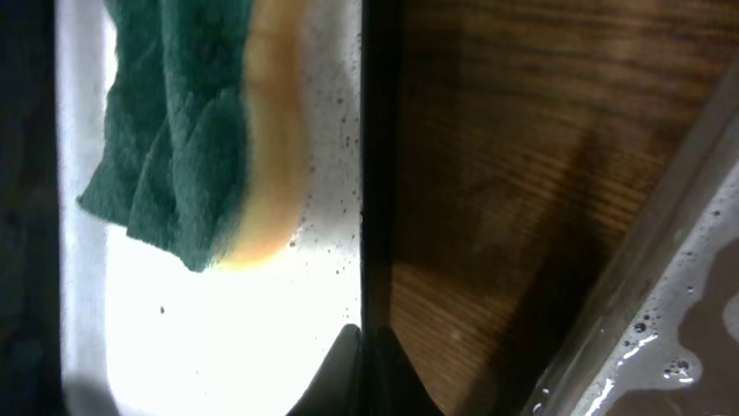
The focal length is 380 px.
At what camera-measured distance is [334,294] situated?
0.427 ft

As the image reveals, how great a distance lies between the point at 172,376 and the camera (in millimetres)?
170

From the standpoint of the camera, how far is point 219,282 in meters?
0.153

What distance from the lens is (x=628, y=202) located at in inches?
3.74

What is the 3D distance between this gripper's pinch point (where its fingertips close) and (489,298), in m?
0.040

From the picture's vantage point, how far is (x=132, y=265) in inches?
7.01

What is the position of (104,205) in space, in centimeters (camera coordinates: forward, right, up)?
(13.7, -9.7, 0.1)

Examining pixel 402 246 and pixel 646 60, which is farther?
pixel 402 246

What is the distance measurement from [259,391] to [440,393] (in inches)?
2.90

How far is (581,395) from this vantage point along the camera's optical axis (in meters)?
0.100

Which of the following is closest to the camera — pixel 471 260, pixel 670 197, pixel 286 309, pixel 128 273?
pixel 670 197

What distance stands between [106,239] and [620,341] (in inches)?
8.50

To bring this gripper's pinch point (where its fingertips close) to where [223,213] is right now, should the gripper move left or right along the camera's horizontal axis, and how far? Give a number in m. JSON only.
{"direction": "left", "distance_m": 0.047}

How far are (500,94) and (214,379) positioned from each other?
156 millimetres

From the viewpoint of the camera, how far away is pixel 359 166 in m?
0.123

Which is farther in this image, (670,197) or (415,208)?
(415,208)

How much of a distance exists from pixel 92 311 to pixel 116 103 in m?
0.122

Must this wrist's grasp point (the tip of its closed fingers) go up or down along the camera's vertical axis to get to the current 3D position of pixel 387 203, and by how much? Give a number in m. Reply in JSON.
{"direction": "up", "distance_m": 0.036}

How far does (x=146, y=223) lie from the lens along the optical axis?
12.9cm

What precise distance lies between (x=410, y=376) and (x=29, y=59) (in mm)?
242

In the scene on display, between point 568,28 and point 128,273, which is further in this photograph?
point 128,273

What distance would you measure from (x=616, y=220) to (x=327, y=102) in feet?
0.301

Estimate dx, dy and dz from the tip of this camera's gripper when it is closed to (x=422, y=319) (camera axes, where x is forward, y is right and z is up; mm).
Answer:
(25, 18, -1)

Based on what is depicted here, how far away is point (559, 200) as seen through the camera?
102mm

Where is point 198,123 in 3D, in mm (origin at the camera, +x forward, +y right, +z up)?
(119, -54, 27)

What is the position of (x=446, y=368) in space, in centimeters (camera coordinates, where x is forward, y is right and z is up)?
(11.7, 2.5, -5.1)

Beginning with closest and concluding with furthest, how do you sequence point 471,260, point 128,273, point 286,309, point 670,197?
point 670,197 < point 471,260 < point 286,309 < point 128,273
